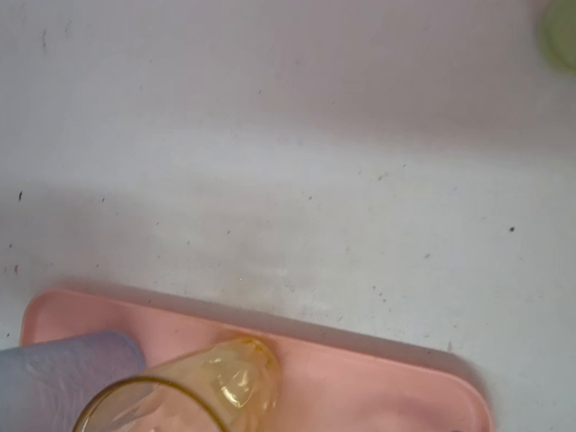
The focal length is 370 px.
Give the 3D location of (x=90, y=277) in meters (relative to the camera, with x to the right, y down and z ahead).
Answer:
(-0.176, 0.052, 0.314)

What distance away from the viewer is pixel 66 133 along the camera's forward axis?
33.2 centimetres

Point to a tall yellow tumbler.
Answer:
(175, 429)

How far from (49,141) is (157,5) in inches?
5.94

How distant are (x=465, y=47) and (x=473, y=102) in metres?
0.038

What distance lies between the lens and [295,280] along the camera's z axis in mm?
283

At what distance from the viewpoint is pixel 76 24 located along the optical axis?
34.1 cm

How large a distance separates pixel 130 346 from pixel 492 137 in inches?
12.35

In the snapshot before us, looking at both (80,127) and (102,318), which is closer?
(102,318)

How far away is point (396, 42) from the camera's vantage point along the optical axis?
0.944 ft

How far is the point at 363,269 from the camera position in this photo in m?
0.275

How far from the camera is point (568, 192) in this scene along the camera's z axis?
0.257m

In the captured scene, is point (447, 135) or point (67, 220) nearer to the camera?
point (447, 135)

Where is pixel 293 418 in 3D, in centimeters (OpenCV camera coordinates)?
(0.4, 14.5, 27.0)

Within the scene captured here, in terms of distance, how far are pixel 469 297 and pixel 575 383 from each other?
8.2 cm

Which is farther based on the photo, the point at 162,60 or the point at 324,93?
the point at 162,60

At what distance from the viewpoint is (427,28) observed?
0.934 feet

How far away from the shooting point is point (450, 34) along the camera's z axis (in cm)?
28.2
